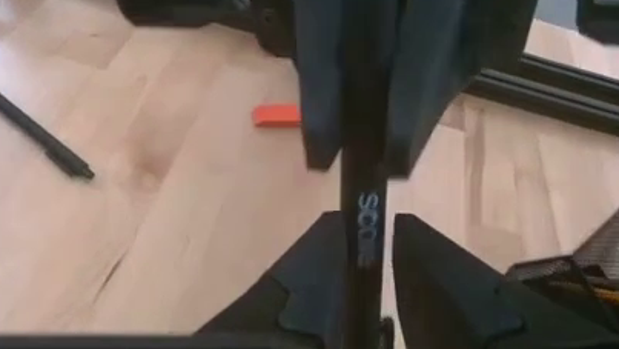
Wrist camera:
Operator: Point <137, 29> nearer to the lens than point <572, 323>? True or false?
Robot: false
Operator: whether point <515, 246> is farther from the viewer than point <458, 2>
True or false?
Robot: true
Operator: How much distance separates the camera from point <192, 96>?
Robot: 0.438 m
Operator: Could you check which is nearer to the camera, point <134, 317> or point <22, 42>?
Robot: point <134, 317>
